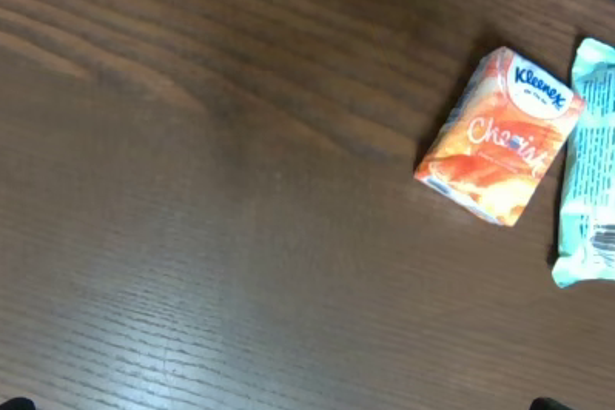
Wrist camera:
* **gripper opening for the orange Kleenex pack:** 53 millimetres
